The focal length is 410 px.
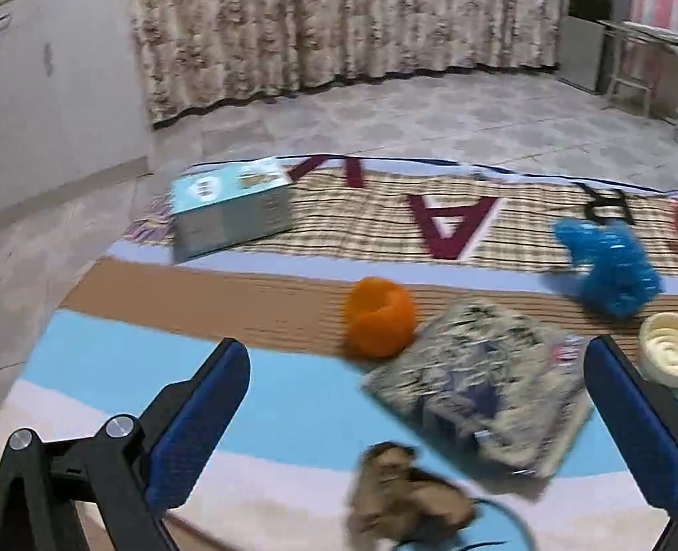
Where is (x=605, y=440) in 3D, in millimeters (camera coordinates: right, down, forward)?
(151, 105, 192)

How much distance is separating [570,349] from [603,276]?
0.270 ft

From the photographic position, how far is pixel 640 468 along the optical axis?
0.062m

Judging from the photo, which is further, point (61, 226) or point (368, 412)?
point (61, 226)

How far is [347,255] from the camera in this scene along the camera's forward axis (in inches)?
13.49

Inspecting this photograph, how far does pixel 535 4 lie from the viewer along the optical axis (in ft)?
6.957

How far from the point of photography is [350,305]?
10.08 inches

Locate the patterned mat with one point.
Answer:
(159, 377)

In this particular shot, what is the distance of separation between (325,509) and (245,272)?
0.203 m

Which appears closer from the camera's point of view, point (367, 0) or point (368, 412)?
point (368, 412)

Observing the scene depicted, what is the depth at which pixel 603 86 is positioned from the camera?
6.861 feet

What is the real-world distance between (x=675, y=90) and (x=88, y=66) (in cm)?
307.6

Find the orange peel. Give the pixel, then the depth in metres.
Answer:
(380, 318), 0.245 metres

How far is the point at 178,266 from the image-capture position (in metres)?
0.347

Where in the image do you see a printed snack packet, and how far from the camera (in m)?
(481, 395), 0.208 m

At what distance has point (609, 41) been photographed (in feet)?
6.217

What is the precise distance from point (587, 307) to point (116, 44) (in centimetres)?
172.1

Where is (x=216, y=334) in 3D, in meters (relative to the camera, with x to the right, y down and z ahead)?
(-0.089, 0.044, 0.288)

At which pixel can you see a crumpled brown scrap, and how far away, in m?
[407,496], 0.158 m

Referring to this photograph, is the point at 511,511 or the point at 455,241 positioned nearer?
the point at 511,511

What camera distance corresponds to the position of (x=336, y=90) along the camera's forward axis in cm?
221.1
